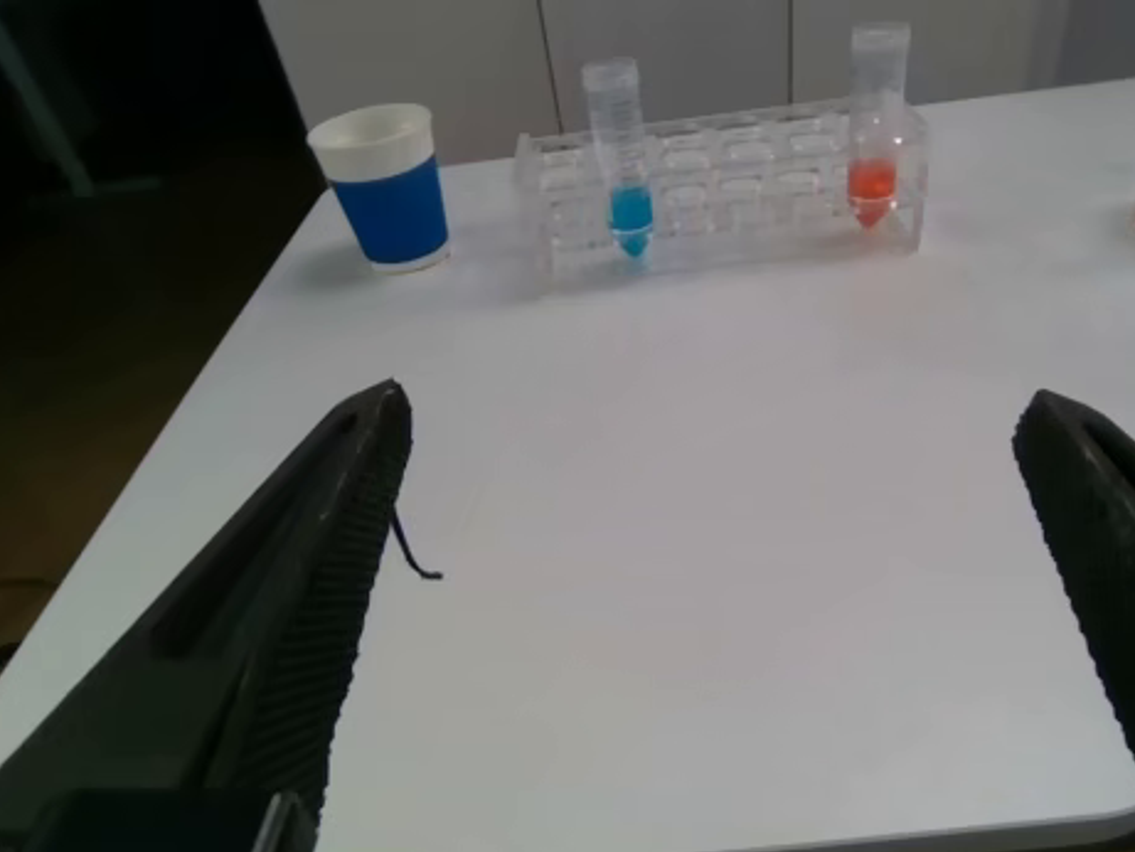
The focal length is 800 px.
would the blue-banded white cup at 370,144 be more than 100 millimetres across no
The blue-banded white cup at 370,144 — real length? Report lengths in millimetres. 106 millimetres
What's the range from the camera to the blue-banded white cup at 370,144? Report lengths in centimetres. 47.3 centimetres
